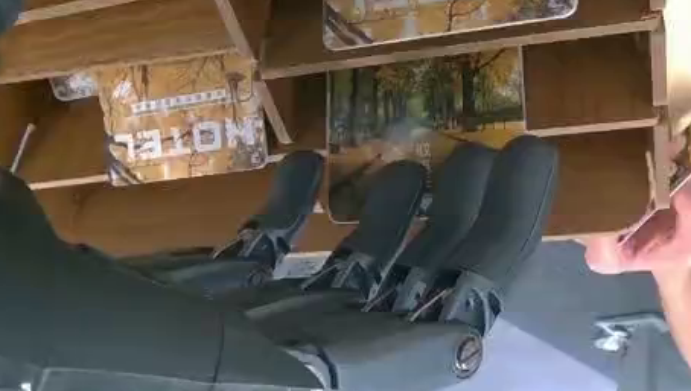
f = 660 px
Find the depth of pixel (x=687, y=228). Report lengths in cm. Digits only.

35.9

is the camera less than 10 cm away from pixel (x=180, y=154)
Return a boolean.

False

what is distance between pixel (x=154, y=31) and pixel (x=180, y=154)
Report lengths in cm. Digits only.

3.3

